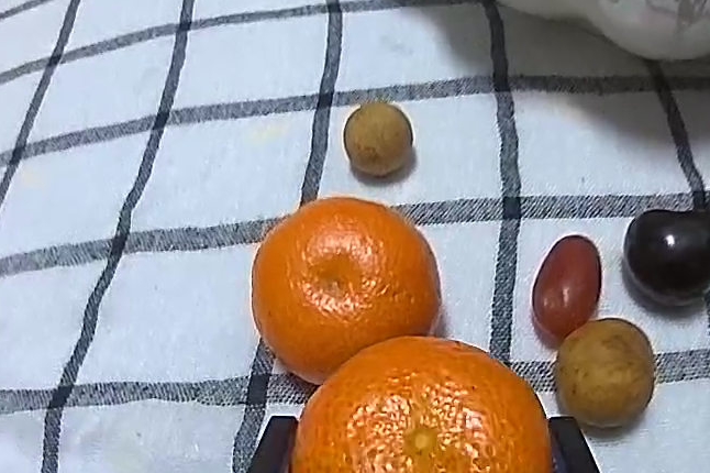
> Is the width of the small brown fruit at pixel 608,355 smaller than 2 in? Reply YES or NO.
YES.
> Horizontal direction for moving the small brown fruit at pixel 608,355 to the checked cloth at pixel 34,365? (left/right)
left
